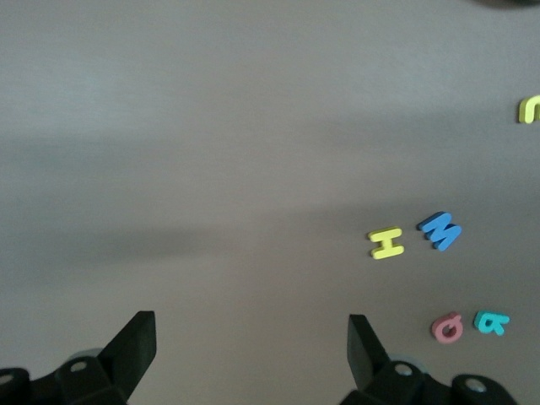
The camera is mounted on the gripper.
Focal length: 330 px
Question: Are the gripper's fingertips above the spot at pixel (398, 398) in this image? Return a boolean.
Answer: true

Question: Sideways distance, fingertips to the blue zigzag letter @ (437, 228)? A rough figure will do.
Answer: right: 18 cm

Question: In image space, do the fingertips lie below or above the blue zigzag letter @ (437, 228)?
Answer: below

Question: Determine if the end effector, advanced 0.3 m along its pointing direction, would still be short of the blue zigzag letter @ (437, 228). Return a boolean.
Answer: false

